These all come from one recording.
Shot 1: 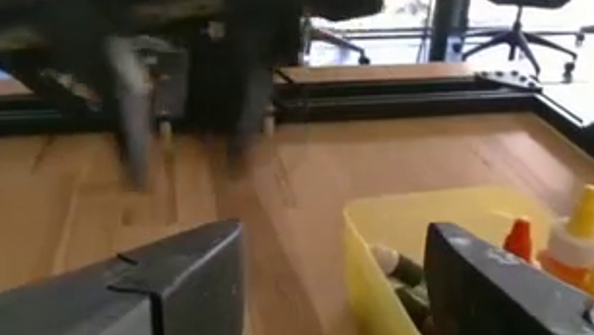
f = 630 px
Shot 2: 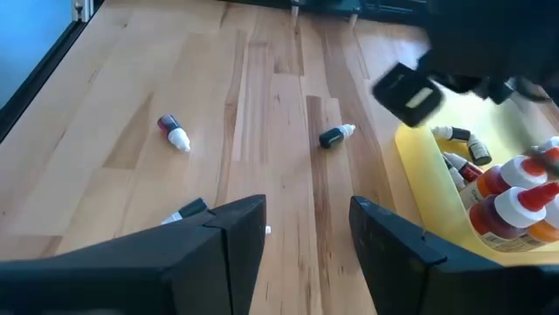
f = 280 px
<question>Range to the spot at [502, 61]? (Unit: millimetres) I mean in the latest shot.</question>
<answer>Approximately 134 mm.</answer>
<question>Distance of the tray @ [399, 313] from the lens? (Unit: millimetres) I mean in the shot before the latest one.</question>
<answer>321 mm or so.</answer>
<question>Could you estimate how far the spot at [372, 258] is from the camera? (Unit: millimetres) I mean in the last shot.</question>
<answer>About 85 mm.</answer>
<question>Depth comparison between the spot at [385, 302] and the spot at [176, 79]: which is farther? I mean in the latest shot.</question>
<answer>My answer is the spot at [176, 79].</answer>
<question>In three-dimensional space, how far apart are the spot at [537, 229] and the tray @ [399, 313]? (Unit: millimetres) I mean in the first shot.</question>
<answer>My estimate is 146 mm.</answer>
